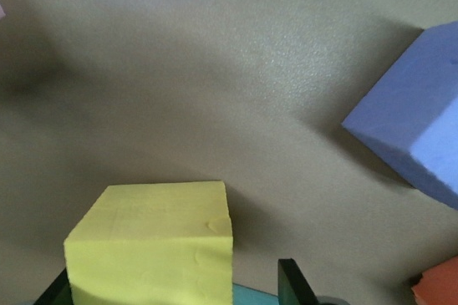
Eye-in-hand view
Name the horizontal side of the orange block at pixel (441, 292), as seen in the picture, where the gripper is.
left
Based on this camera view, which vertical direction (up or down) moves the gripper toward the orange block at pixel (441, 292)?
down
